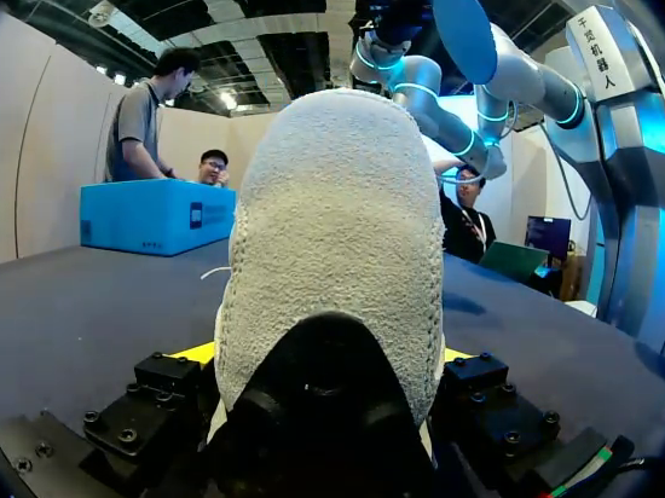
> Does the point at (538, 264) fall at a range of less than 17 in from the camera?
No
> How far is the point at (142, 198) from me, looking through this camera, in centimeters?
37.2 cm
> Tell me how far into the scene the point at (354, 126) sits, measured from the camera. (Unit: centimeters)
6.0 cm
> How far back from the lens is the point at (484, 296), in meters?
0.305 m
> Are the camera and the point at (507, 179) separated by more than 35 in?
Yes
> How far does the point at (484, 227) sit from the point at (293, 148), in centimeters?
161.5 cm
